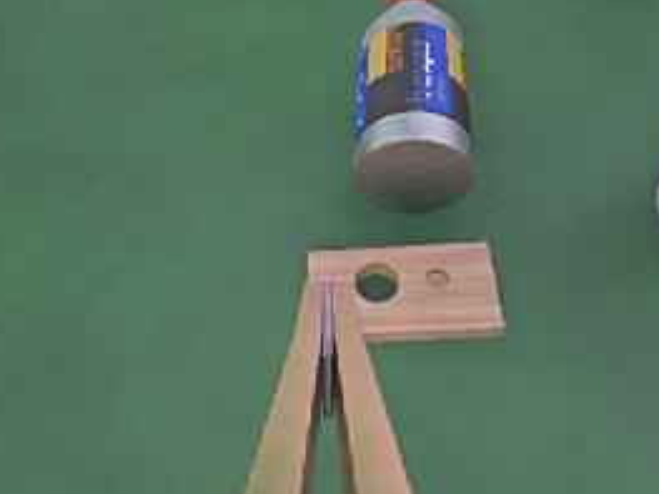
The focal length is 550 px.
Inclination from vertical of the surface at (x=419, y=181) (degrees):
0°
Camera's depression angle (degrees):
58°
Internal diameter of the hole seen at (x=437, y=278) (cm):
1.0 centimeters
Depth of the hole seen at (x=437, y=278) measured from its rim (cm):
0.4 centimeters
